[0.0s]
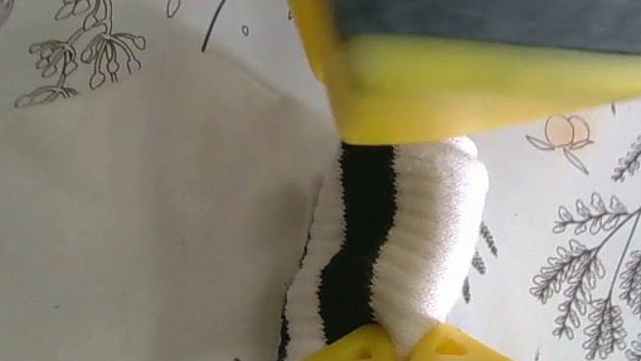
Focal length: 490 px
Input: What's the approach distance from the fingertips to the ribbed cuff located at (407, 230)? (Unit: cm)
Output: 0.7 cm along the approach axis.
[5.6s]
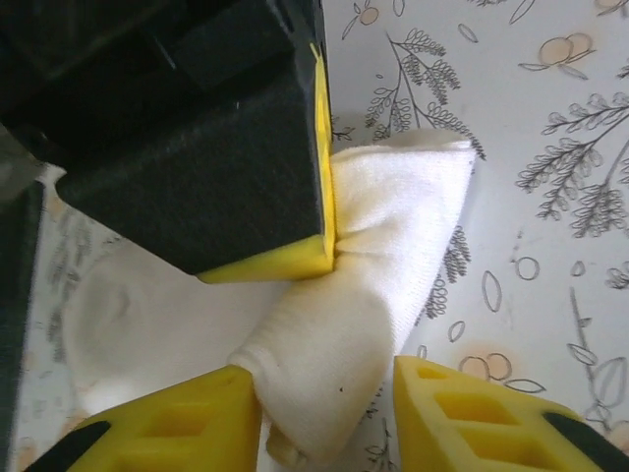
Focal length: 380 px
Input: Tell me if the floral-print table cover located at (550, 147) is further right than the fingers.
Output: yes
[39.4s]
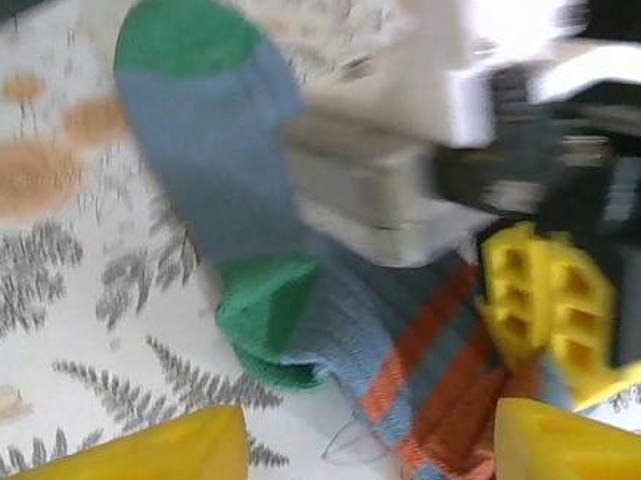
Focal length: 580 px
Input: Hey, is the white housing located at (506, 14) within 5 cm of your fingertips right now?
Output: no
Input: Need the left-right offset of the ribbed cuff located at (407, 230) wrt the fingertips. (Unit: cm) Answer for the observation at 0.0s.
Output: About 0.1 cm to the right.
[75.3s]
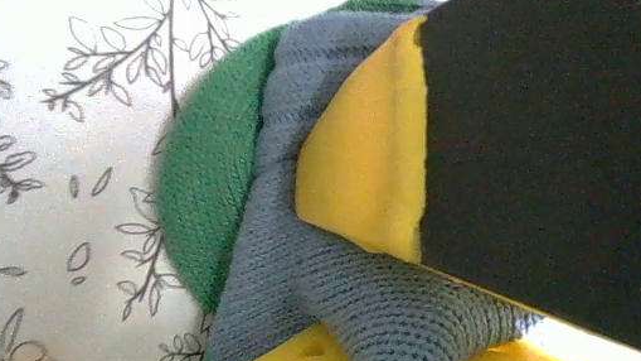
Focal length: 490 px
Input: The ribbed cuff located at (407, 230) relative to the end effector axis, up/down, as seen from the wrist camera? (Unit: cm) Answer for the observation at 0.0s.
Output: Move 2.3 cm up.
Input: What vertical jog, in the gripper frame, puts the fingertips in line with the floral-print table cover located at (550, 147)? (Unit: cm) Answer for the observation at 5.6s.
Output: You need 4.7 cm up.
